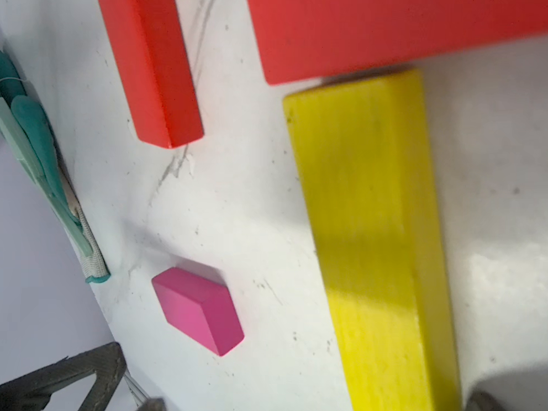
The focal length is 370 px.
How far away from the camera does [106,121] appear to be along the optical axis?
22.4 cm

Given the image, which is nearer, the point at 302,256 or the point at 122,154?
the point at 302,256

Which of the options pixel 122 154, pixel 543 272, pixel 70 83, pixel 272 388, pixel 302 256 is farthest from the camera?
pixel 70 83

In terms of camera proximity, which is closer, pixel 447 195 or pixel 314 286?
pixel 447 195

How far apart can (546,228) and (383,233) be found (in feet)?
0.098

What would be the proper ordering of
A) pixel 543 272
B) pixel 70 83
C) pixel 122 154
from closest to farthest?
1. pixel 543 272
2. pixel 122 154
3. pixel 70 83

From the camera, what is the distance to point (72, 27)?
0.210 meters

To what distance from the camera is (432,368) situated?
0.081 meters

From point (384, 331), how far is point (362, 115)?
0.048 meters

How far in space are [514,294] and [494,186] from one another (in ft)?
0.074

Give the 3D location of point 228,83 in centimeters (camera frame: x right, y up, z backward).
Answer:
(-1.4, 3.7, -12.3)

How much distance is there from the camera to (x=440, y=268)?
0.080m

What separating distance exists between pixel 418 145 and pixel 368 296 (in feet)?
0.116

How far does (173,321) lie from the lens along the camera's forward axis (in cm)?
21.7

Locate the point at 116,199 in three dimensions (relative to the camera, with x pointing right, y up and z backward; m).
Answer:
(-0.106, 0.004, -0.270)

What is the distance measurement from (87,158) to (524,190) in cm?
28.5

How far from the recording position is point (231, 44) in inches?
4.53

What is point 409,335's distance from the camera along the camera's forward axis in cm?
8.0

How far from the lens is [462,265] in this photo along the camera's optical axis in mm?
80

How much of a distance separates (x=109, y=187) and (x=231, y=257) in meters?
0.142

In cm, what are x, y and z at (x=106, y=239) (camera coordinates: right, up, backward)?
(-14.0, -2.7, -33.7)

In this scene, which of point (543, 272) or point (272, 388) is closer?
point (543, 272)

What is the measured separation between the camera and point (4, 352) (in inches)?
20.58
